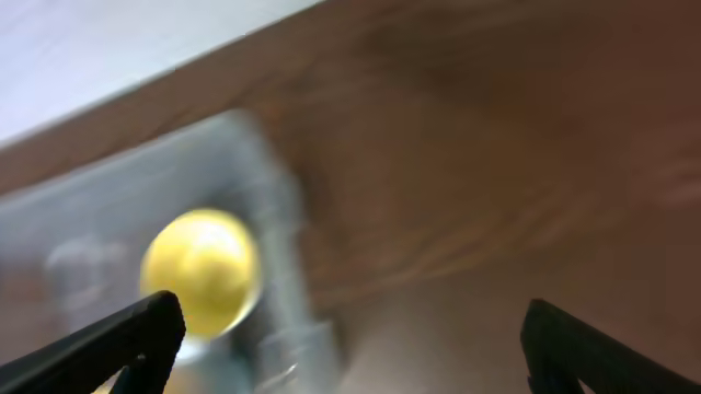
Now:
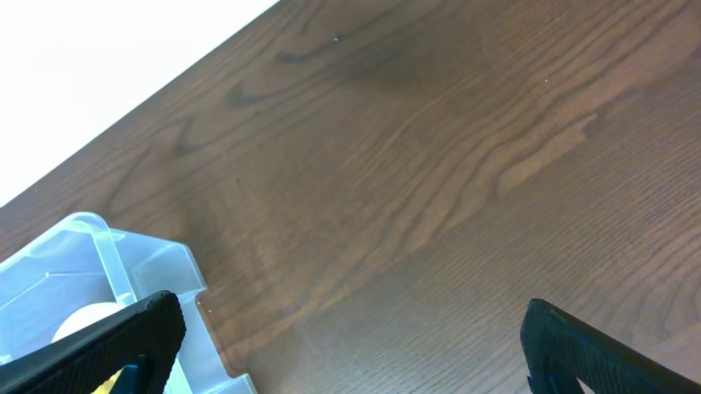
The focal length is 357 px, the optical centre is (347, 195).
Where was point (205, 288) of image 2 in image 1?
[307, 224]
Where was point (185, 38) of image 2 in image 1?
out of view
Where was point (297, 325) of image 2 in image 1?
[393, 288]
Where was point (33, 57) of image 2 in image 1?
out of view
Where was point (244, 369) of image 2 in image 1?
[331, 314]
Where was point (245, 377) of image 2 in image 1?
[330, 324]
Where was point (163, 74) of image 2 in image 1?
out of view
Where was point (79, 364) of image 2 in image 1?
on the gripper
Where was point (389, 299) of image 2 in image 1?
[499, 288]
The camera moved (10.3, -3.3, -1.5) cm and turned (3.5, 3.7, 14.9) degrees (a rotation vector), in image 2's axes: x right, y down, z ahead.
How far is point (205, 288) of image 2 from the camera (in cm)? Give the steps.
Same point in image 1: (307, 224)
Lens distortion: small
With the camera's turn undone = (307, 224) rotated by (-3.5, -3.7, -14.9) degrees = (295, 259)
Shift in x = 295 − 205 = 90 px
Pixels from centre = 295 − 347 = -52 px
Depth = (focal length × move right − pixels from centre × move ahead) ÷ shift = (357 × 10.3 − (-52) × (-1.5)) ÷ 90 = (3677.1 − 78) ÷ 90 = 3599.1 ÷ 90 = 40.0 cm
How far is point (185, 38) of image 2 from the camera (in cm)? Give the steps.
Same point in image 1: out of view, so can't triangulate
Estimated depth ≈ 41.6 cm
